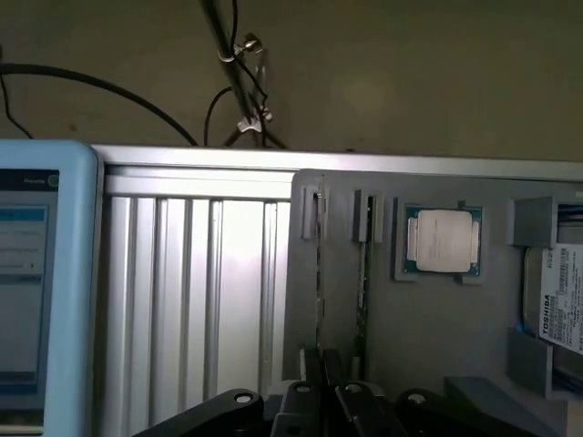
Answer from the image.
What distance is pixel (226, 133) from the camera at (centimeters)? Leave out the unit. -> 108.4
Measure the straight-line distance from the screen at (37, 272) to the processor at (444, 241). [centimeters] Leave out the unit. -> 26.6
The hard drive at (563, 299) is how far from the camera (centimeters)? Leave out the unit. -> 21.5
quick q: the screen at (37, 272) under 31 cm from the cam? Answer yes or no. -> Yes
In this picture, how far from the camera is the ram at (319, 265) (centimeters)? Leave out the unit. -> 25.6
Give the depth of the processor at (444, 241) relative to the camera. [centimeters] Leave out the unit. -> 24.4
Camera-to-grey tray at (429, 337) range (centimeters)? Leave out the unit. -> 25.6
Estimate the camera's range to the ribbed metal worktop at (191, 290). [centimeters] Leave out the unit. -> 26.1
